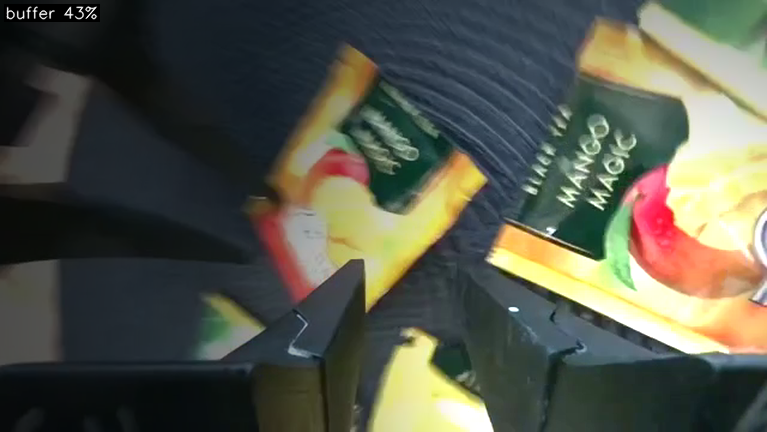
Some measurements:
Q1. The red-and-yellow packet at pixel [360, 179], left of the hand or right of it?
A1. left

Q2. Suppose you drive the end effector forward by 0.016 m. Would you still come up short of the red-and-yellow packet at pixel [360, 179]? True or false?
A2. True.

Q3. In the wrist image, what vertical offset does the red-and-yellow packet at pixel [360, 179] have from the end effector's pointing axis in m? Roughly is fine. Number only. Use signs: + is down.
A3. -0.02

